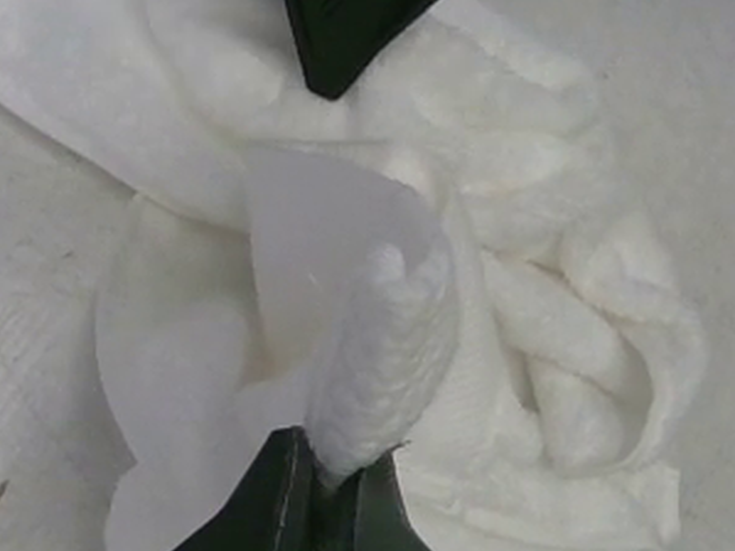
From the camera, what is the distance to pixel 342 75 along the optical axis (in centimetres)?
33.3

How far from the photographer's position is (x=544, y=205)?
1.234ft

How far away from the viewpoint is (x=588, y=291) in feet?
1.269

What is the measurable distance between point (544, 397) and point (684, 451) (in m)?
0.108

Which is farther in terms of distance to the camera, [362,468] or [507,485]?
[507,485]

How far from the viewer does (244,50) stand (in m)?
0.346

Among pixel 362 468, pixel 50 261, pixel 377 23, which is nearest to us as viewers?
pixel 362 468

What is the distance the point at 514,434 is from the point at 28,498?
0.181m

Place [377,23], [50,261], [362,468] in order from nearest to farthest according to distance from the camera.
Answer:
[362,468] < [377,23] < [50,261]

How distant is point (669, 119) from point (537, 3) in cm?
8.8

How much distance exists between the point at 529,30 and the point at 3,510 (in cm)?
30.9

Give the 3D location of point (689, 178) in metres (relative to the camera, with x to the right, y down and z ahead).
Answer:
(0.158, -0.047, 0.481)

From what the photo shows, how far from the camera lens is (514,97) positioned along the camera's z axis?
374 mm

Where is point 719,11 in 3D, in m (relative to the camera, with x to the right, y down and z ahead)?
(0.181, -0.135, 0.509)

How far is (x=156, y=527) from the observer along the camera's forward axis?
330mm

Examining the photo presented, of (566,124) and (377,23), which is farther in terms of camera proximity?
(566,124)

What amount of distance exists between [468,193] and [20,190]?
16.5 cm

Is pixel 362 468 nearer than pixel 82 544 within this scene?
Yes

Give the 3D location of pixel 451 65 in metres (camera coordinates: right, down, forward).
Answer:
(0.031, -0.077, 0.363)

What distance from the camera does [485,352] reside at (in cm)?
36.0

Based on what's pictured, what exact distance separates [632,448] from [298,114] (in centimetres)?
18.6

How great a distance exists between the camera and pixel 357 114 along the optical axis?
0.351 metres

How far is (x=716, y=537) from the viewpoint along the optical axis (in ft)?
1.466
